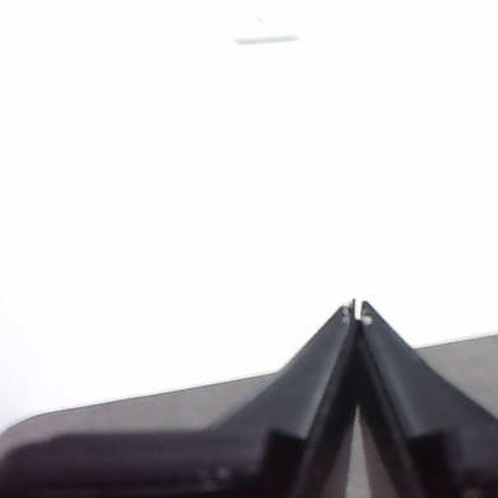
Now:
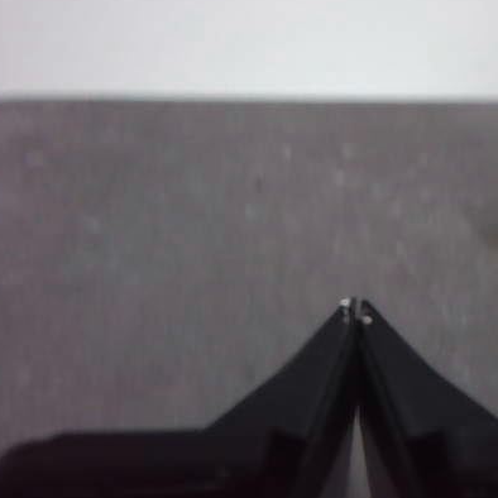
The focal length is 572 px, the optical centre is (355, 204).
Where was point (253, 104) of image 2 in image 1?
[249, 384]
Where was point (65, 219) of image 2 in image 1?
out of view
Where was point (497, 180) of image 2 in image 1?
hidden
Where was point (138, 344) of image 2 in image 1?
out of view
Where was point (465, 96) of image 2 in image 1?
[439, 341]
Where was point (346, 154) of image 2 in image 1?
hidden
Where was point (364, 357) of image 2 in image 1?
on the gripper
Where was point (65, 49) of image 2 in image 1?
[75, 367]
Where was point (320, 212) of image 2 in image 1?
out of view
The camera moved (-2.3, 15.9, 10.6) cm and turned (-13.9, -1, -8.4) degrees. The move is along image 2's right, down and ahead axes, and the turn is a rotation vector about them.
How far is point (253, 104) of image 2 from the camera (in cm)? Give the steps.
Same point in image 1: (249, 384)
Lens distortion: small
Without the rotation = (249, 384) rotated by (13.9, 1, 8.4) degrees = (249, 224)
Shift in y = 224 - 104 = 120 px
Pixels from centre = 224 - 204 = 20 px
Depth = (focal length · move down - pixels from centre · move ahead) / shift = (572 · 15.9 - 20 · 10.6) / 120 = (9094.8 - 212) / 120 = 8882.8 / 120 = 74.0 cm
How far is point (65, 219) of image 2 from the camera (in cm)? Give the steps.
Same point in image 1: out of view, so can't triangulate
Depth by eye ≈ 45.4 cm
